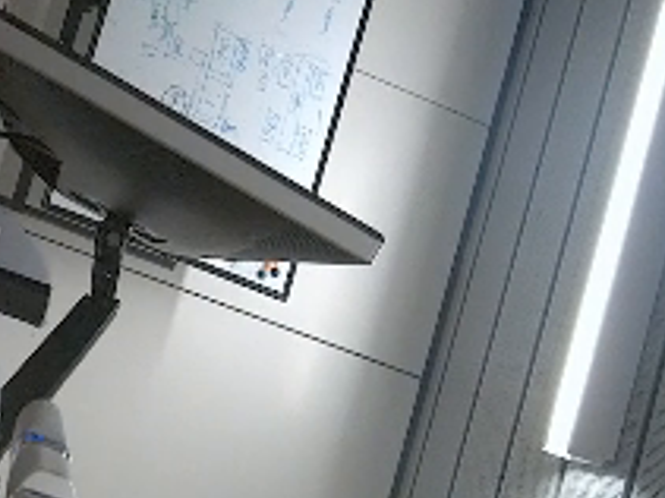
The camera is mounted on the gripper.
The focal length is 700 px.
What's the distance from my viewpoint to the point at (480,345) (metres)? Its depth is about 2.410 metres.
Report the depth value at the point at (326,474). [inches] Looks like 94.1 inches.
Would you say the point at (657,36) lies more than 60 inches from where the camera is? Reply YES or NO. YES
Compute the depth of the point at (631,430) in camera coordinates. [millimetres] That's 1871 millimetres.
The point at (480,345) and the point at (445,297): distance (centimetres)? Just about 28.1 centimetres.
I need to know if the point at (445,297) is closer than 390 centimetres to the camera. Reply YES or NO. YES
